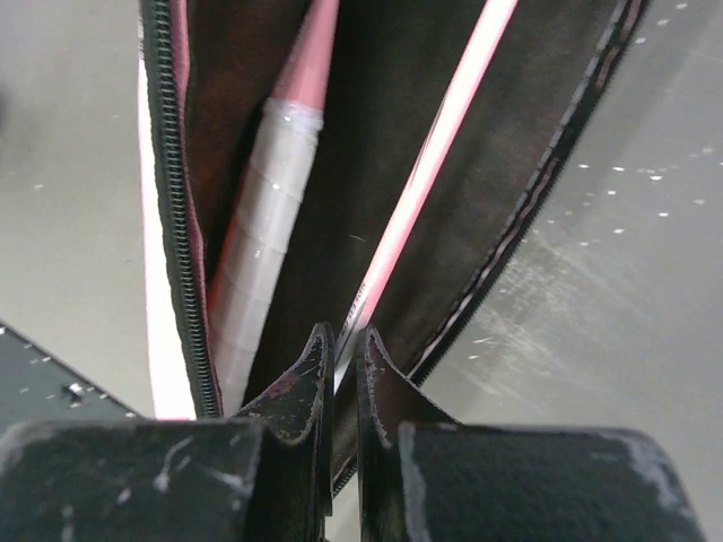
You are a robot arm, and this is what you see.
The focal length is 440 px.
What is the depth value of pixel 313,384? -> Depth: 0.094 m.
What is the depth value of pixel 121,367? -> Depth: 0.288 m.
What is the depth value of pixel 280,88? -> Depth: 0.188 m.
What is the depth value of pixel 59,80? -> Depth: 0.257 m.
What is the depth value of pixel 312,513? -> Depth: 0.057 m.
What is the depth value of pixel 404,303? -> Depth: 0.242 m.
depth from camera for pixel 220,276 -> Approximately 0.200 m.
need distance pixel 59,80 to pixel 312,513 -> They're about 0.301 m apart.
